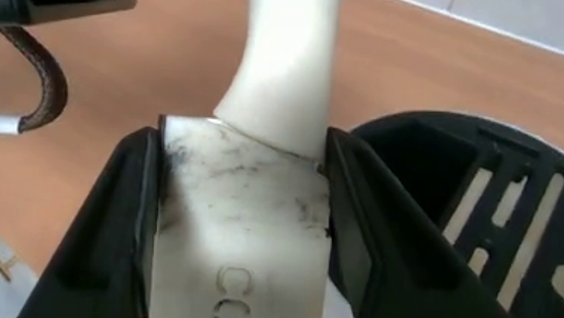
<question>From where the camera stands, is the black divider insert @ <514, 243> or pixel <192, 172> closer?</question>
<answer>Pixel <192, 172></answer>
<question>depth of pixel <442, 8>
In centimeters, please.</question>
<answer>Approx. 70.7 centimeters</answer>
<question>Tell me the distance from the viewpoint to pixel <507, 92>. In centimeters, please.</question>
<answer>Approx. 64.2 centimeters</answer>
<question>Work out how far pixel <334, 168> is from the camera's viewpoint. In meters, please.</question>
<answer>Approx. 0.126 meters</answer>
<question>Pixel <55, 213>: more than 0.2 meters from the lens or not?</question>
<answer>Yes</answer>
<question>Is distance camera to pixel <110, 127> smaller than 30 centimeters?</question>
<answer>No</answer>
